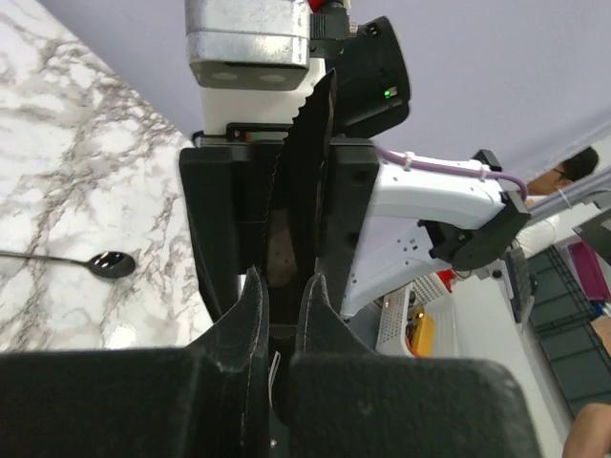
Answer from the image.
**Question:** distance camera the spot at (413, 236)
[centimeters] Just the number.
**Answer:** 48.5

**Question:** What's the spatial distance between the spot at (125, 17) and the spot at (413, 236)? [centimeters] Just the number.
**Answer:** 61.5

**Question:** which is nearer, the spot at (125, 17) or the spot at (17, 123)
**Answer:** spot at (17, 123)

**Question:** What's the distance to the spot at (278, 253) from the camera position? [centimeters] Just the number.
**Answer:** 12.9

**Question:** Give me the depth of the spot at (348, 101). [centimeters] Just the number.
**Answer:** 23.3

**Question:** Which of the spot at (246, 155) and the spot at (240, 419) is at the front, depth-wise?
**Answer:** spot at (240, 419)

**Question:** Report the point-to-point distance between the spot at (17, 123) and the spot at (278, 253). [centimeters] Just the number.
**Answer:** 52.9

